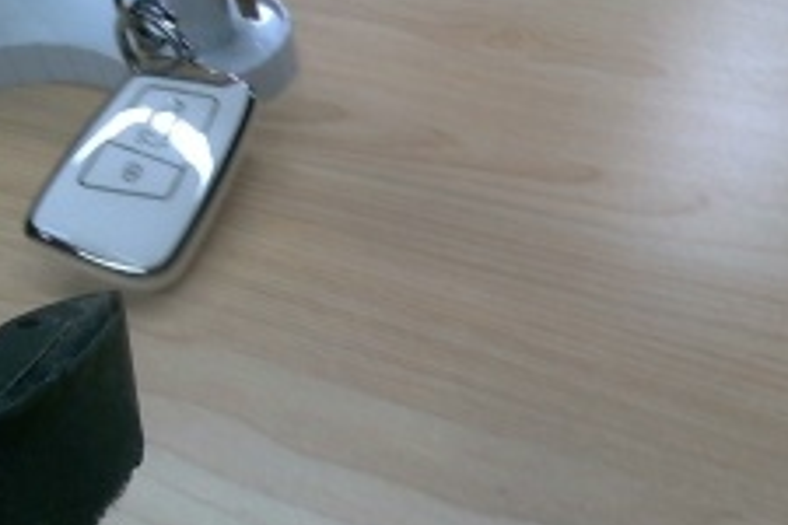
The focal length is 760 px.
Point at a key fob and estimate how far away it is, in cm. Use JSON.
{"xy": [134, 187], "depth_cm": 19.6}
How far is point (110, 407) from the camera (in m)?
0.08
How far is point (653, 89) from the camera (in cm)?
25.8
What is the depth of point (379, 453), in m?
0.17
